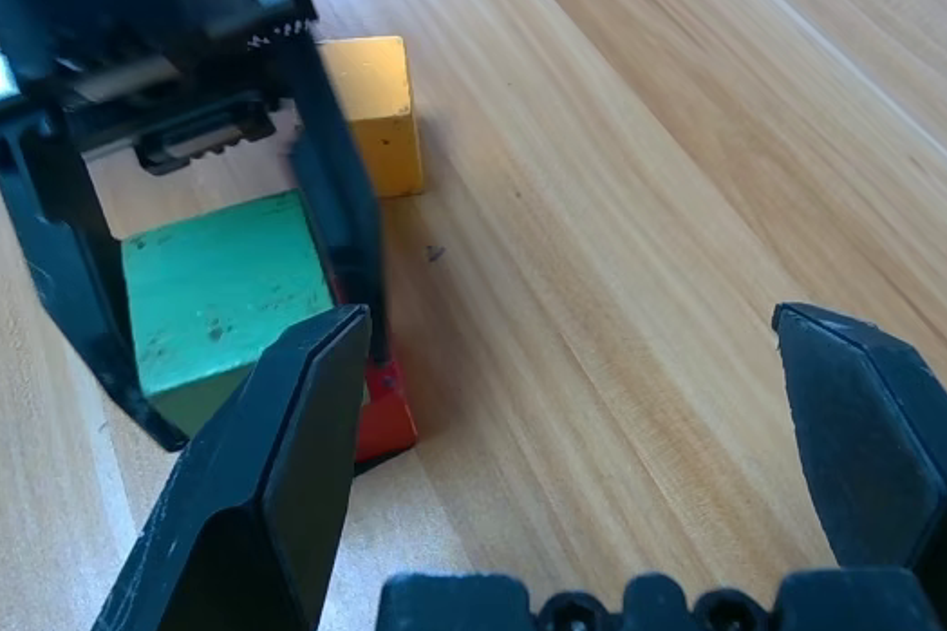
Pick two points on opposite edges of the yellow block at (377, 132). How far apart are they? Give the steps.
Physical size: about 5.6 cm
Opposite edges: (360, 38), (390, 198)
Size in pixels = sqrt((390 - 360)^2 + (198 - 38)^2) = 163 px
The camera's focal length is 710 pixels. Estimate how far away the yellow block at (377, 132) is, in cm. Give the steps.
Distance from the camera = focal length * physical size / size in pixels = 710 * 5.6 / 163 = 24.4 cm
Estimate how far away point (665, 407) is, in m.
0.22
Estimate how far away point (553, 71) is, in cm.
29.7
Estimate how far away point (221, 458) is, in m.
0.08
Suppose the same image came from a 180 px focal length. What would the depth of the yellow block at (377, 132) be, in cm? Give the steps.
Distance from the camera = focal length * physical size / size in pixels = 180 * 5.6 / 163 = 6.2 cm
